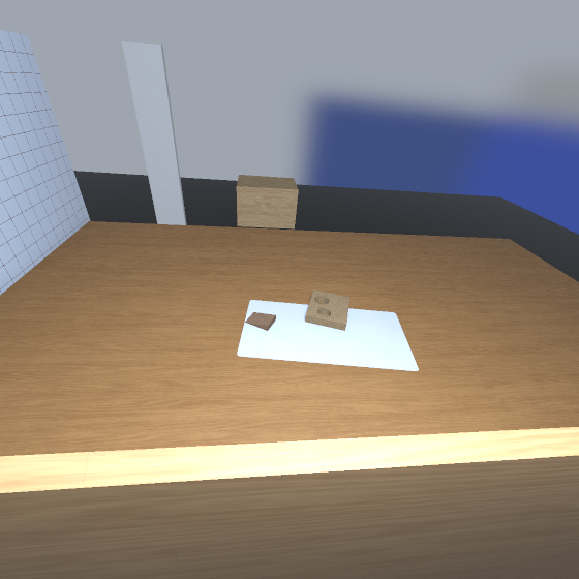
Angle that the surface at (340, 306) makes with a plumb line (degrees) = 90
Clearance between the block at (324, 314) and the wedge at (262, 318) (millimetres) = 79
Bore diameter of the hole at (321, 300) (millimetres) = 41
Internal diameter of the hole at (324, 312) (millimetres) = 36
